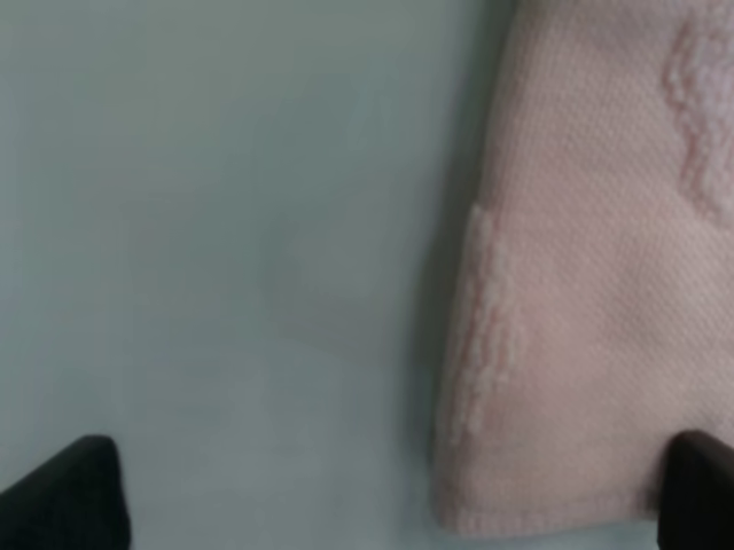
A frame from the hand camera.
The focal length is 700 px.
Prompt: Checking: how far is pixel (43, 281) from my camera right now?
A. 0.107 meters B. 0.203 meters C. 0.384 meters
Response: A

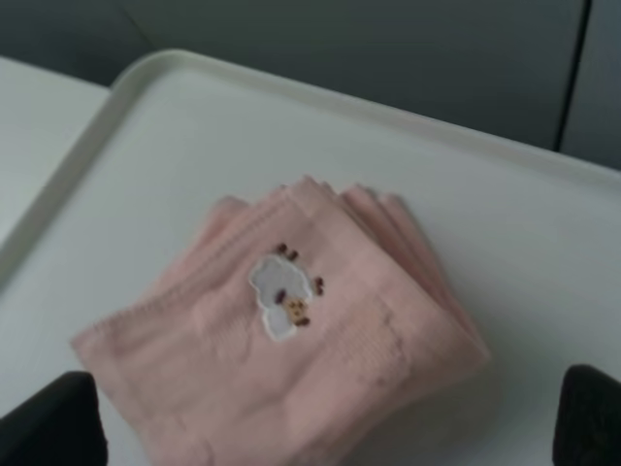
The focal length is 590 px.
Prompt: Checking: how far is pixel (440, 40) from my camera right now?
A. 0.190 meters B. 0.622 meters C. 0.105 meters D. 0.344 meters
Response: D

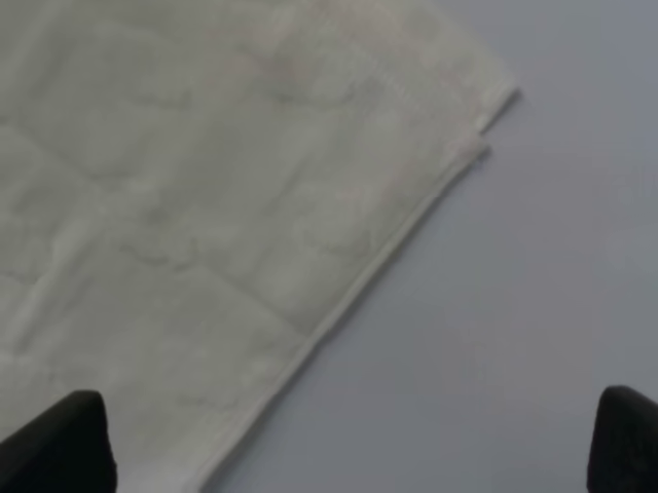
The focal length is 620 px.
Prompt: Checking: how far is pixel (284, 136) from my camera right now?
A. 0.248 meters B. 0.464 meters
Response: A

